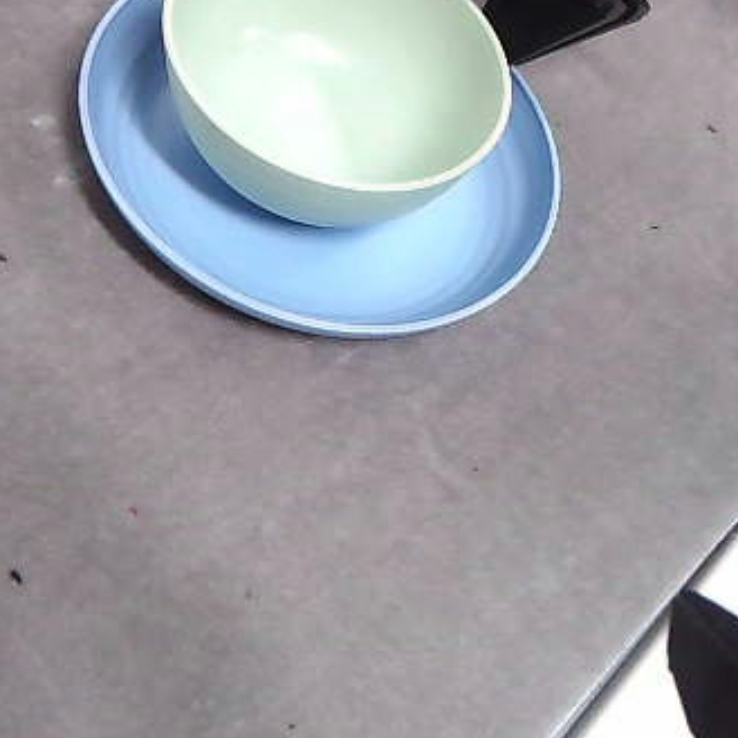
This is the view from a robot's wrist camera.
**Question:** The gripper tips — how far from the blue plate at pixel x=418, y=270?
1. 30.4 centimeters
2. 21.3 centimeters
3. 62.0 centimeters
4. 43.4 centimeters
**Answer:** 1.

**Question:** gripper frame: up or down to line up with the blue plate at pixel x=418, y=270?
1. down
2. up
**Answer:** 1.

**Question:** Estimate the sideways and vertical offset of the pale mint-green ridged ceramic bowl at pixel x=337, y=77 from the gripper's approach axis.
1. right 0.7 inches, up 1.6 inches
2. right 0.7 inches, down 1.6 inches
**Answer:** 1.

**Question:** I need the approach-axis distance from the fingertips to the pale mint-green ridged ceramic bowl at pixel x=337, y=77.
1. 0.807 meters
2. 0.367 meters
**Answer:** 2.

